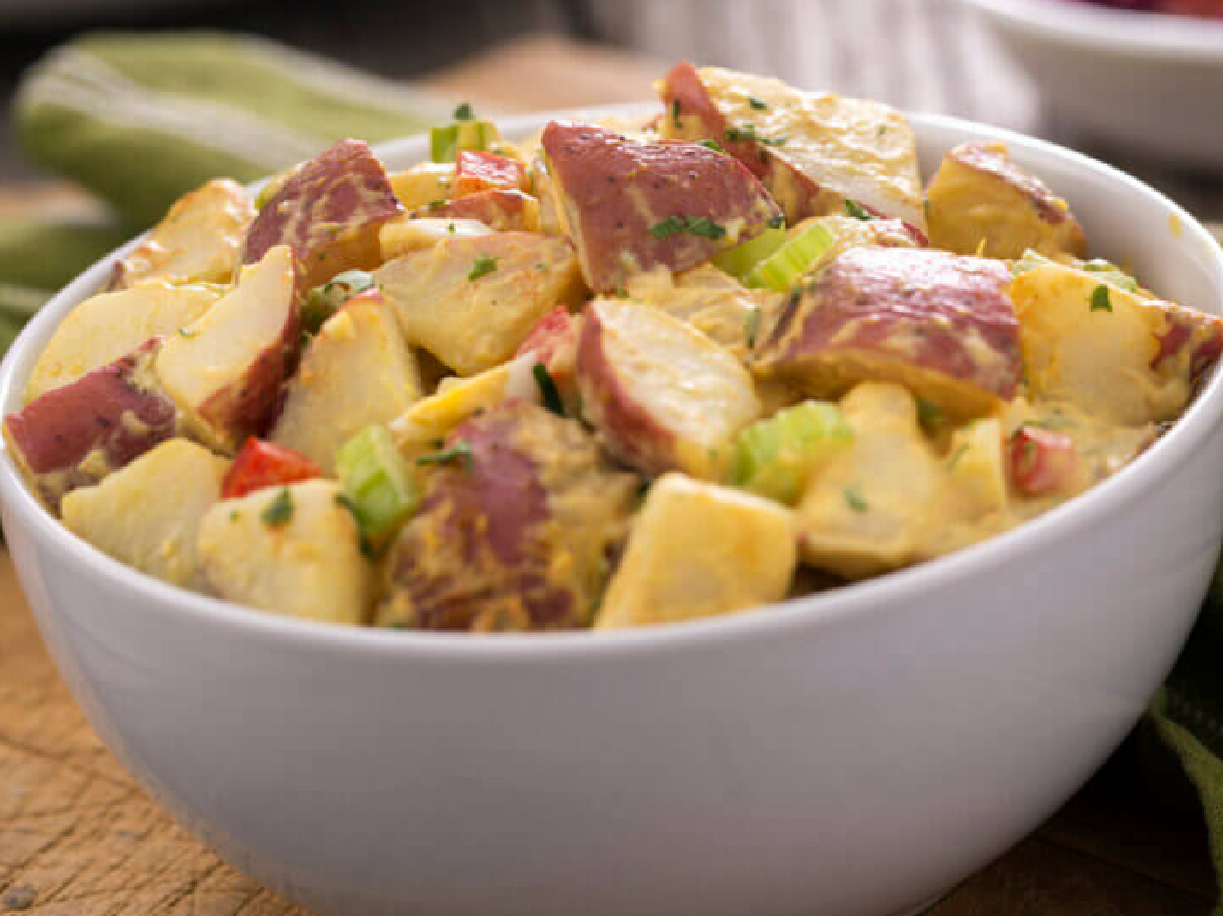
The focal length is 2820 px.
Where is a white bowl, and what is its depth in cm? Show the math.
Position in the image: (662, 721)
Opposite edges: (153, 791), (1196, 608)
Apparent size = √((1196 - 153)² + (791 - 608)²) = 1059 px
Physical size ≈ 13.1 cm
Distance = focal length × physical size / apparent size = 2820 × 13.1 / 1059 = 34.9 cm
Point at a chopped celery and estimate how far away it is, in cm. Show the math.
Position in the image: (788, 447)
Opposite edges: (735, 483), (841, 413)
Apparent size = √((841 - 735)² + (483 - 413)²) = 127 px
Physical size ≈ 1.6 cm
Distance = focal length × physical size / apparent size = 2820 × 1.6 / 127 = 35.5 cm
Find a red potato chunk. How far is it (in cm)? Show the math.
Position in the image: (900, 327)
Opposite edges: (776, 324), (1018, 334)
Apparent size = √((1018 - 776)² + (334 - 324)²) = 242 px
Physical size ≈ 3.1 cm
Distance = focal length × physical size / apparent size = 2820 × 3.1 / 242 = 36.1 cm
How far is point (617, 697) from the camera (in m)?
0.329
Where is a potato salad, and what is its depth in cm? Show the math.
Position in the image: (602, 370)
Opposite edges: (5, 423), (1215, 319)
Apparent size = √((1215 - 5)² + (423 - 319)²) = 1214 px
Physical size ≈ 15.9 cm
Distance = focal length × physical size / apparent size = 2820 × 15.9 / 1214 = 36.9 cm
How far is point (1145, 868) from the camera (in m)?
0.410
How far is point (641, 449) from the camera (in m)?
0.353
